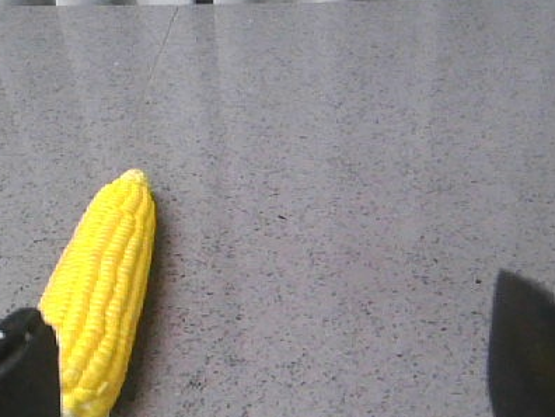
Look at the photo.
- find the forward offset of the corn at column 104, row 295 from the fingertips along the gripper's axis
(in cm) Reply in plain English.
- Moving straight along its axis, the tool tip reaches the level of the corn at column 104, row 295 after 19.0 cm.
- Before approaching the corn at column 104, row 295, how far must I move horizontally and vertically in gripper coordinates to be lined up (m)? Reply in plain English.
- The sideways and vertical offset from the gripper's axis to the corn at column 104, row 295 is 0.081 m to the left and 0.105 m down.
